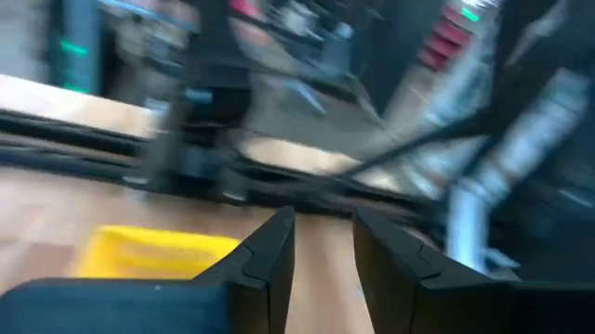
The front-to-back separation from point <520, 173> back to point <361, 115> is 3.150m.
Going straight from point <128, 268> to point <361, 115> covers 3.485m.
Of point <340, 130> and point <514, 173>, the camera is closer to point <514, 173>.
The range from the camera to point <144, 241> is 0.240m.
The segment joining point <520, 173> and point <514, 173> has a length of 0.006m.
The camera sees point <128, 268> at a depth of 0.248m.
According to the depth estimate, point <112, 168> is 0.335m from the camera.
